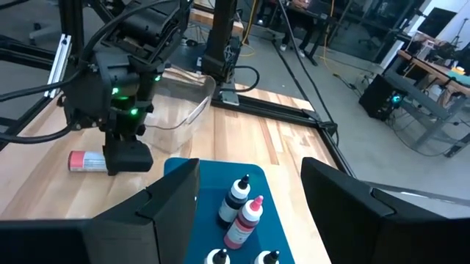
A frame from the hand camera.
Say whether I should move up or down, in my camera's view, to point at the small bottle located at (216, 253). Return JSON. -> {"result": "down"}
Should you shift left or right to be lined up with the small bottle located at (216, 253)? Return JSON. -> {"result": "left"}
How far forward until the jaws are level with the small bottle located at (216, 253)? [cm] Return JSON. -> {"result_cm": 10.9}
